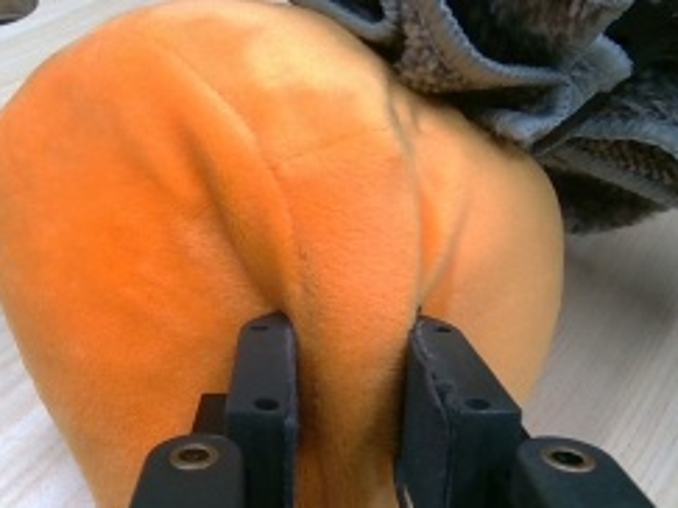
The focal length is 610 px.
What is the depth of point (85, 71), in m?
0.10
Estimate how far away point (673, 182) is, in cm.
14.4
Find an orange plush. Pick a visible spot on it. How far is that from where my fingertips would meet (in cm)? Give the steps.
Where the fingertips would meet: pixel (344, 375), depth: about 11.4 cm
Orange plush: pixel (260, 238), depth: about 9.3 cm
Forward = object depth - fingertip depth = 9.3 - 11.4 = -2.1 cm
Right of the fingertips: about -1.5 cm
Down from the fingertips: about -2.2 cm
Straight-line distance = sqrt(forward^2 + right^2 + down^2) = sqrt((-2.1)^2 + (-1.5)^2 + (-2.2)^2) = 3.4 cm
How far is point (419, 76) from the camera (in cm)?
10.9
